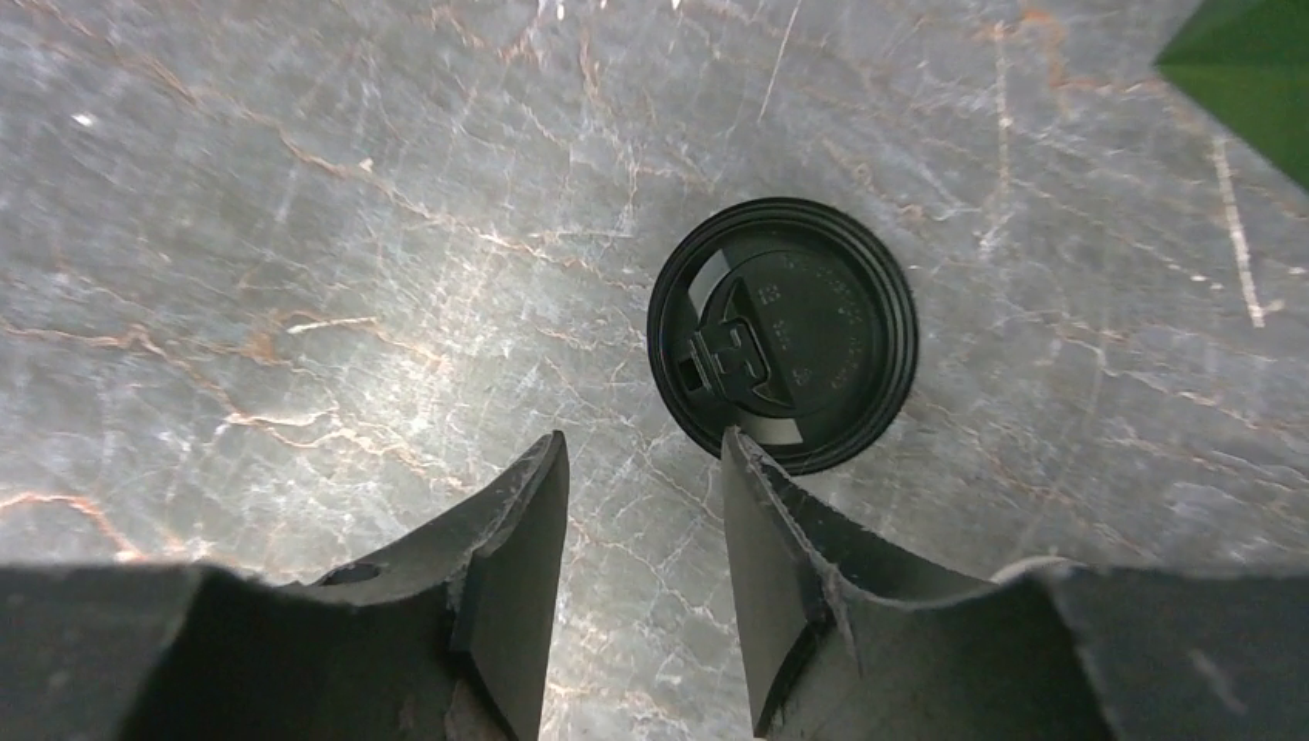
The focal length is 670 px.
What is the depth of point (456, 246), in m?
0.24
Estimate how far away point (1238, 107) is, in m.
0.23
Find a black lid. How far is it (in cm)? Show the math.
Pixel: (783, 324)
Edge pixels: (652, 302), (915, 364)
Apparent size = √((915 − 652)² + (364 − 302)²) = 270 px
Real size ≈ 9.2 cm
Distance = focal length × real size / apparent size = 670 × 9.2 / 270 = 22.8 cm
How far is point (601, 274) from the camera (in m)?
0.24
